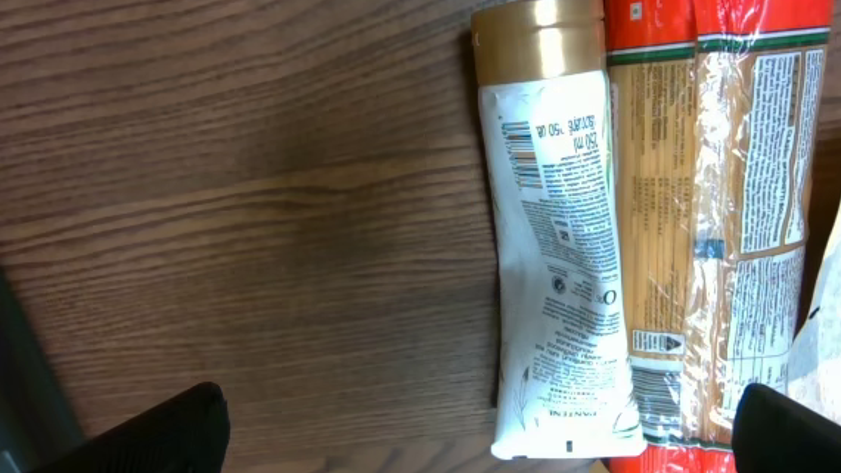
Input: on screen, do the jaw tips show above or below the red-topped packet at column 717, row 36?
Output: The jaw tips appear below the red-topped packet at column 717, row 36 in the image.
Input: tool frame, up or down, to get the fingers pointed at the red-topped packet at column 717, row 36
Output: Go up.
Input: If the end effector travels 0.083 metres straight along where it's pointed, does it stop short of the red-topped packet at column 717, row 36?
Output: Yes
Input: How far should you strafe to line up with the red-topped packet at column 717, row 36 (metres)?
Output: Maybe 0.085 metres right.
